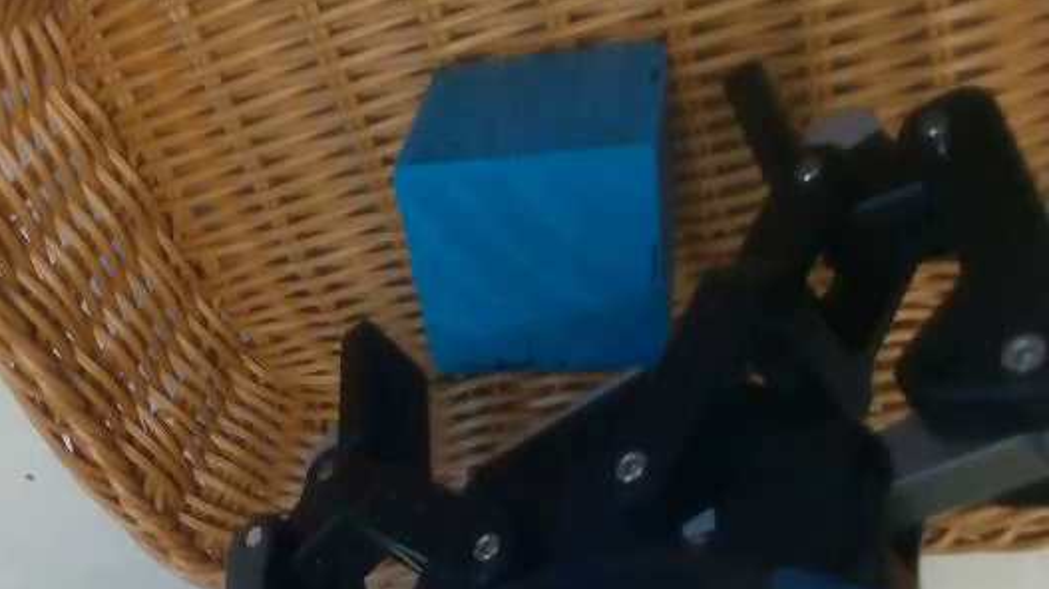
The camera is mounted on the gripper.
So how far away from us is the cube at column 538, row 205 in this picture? 22.7 centimeters
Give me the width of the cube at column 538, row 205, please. 5.0 centimeters
